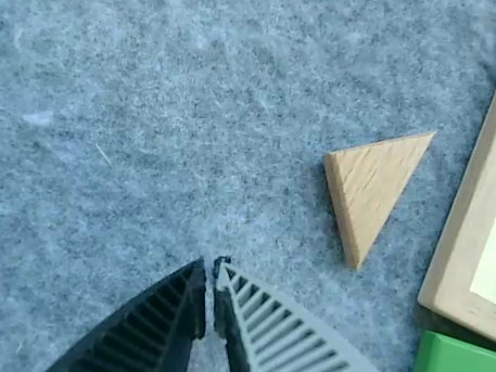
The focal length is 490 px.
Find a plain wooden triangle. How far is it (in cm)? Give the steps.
Position in the image: (374, 188)
Edge pixels: (323, 161), (395, 201)
Span in the image = √((395 − 323)² + (201 − 161)²) = 82 px
Actual span ≈ 2.4 cm
Distance = focal length × actual span / span in the image = 490 × 2.4 / 82 = 14.3 cm
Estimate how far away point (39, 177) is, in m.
0.131
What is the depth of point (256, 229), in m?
0.141
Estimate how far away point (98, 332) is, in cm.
9.8
